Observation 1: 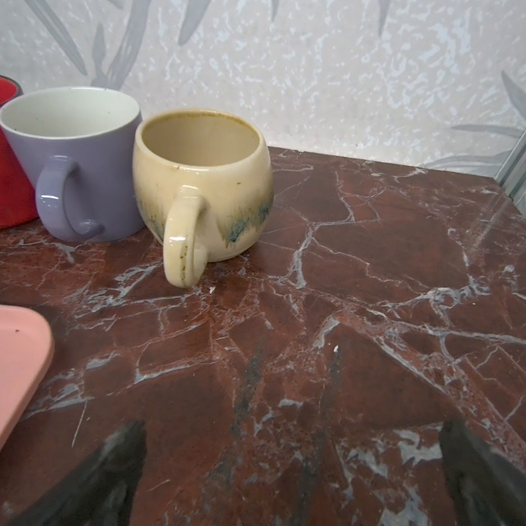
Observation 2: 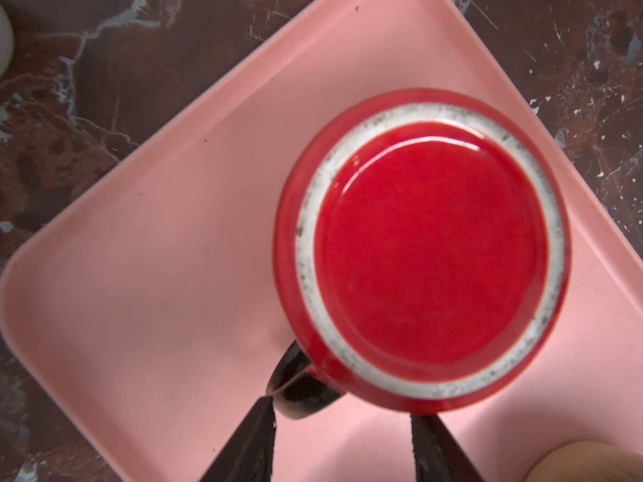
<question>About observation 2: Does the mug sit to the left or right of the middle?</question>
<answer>Right</answer>
